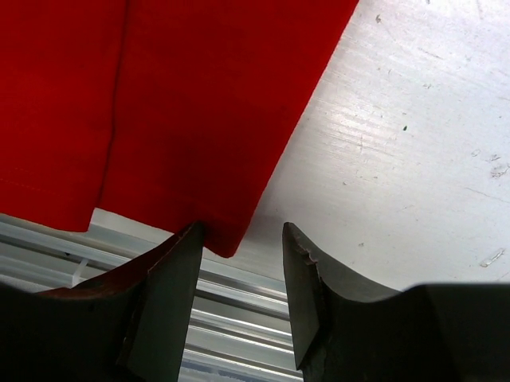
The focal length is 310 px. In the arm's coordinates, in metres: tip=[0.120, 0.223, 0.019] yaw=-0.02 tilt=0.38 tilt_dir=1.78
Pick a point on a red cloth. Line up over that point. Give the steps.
Red cloth: pixel (218, 76)
Spot straight below the gripper: (242, 229)
Error right in the image ~ -0.008 m
Error up in the image ~ 0.070 m
Image right, in the arm's axes = (cos(yaw), sin(yaw)) = (cos(-0.02), sin(-0.02)) = (1.000, -0.020)
Image up, in the arm's axes = (-sin(yaw), cos(yaw)) = (0.020, 1.000)
Move = error right * image right + error up * image up = -0.008 * (1.000, -0.020) + 0.070 * (0.020, 1.000) = (-0.007, 0.070) m
New position = tip + move = (0.120, 0.223) + (-0.007, 0.070) = (0.113, 0.293) m
Distance to move = sqrt((-0.007)**2 + 0.070**2) = 0.070 m
Already lined up (within 0.02 m)? 0.070 >= 0.02, so no
